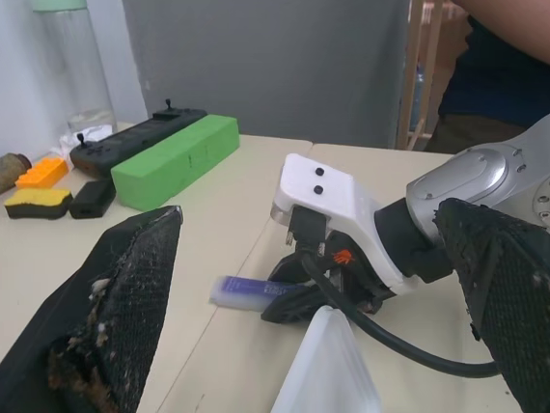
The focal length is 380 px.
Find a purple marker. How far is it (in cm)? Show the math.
Position in the image: (244, 289)
Opposite edges: (254, 311), (258, 280)
Span in the image = sqrt((258 - 254)^2 + (311 - 280)^2) = 31 px
Physical span: about 2.7 cm
Depth = focal length * physical span / span in the image = 380 * 2.7 / 31 = 33.1 cm
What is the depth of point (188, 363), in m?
0.268
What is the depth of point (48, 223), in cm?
43.7
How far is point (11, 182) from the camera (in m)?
0.505
